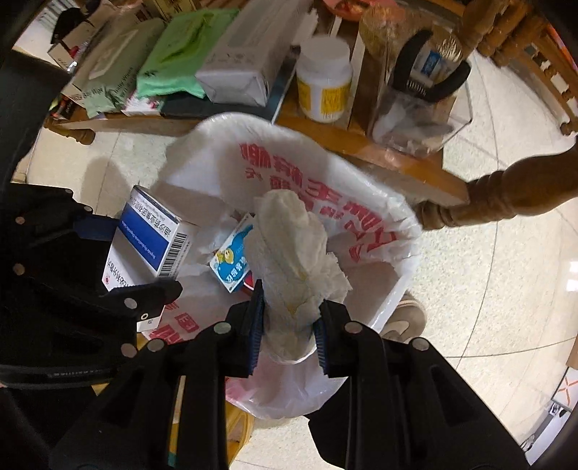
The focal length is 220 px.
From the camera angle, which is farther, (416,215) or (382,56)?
(416,215)

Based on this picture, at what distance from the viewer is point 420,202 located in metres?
0.33

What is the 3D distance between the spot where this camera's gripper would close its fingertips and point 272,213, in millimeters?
57

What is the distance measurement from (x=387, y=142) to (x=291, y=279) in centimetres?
18.1

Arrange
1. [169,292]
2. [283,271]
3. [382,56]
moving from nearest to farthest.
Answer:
[283,271], [169,292], [382,56]

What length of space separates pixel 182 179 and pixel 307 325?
16.0 cm

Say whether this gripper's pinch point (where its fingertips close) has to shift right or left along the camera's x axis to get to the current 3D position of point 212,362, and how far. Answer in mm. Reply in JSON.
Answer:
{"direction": "left", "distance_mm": 25}

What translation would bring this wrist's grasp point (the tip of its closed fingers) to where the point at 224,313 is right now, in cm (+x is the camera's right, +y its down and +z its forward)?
(-8.4, 6.7, 13.2)

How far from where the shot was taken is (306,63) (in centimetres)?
13.6

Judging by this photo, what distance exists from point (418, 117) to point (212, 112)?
199mm

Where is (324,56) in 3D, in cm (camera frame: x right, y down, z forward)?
(2.6, -13.0, 12.6)

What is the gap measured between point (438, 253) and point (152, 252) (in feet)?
1.44

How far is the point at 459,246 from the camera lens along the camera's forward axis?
0.35 metres

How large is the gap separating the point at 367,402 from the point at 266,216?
7.9 centimetres

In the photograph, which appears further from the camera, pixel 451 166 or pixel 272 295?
pixel 451 166

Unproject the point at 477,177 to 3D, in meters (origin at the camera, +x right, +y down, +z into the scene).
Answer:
(0.421, -0.122, 0.353)

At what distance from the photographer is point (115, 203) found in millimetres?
417

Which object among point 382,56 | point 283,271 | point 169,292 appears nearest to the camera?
point 283,271

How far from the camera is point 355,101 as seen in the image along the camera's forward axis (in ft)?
0.68

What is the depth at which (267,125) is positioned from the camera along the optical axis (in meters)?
0.16

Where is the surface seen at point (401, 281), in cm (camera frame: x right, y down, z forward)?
(8.1, 3.5, 14.3)

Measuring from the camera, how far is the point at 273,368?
7.62 inches

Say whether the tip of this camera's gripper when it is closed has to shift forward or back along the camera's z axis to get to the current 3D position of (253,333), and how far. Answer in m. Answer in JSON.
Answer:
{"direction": "back", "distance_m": 0.052}

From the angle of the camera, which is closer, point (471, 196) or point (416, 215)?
point (471, 196)

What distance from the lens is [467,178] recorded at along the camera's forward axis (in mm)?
357

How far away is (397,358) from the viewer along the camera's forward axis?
0.206ft

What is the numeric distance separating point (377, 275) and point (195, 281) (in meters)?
0.23
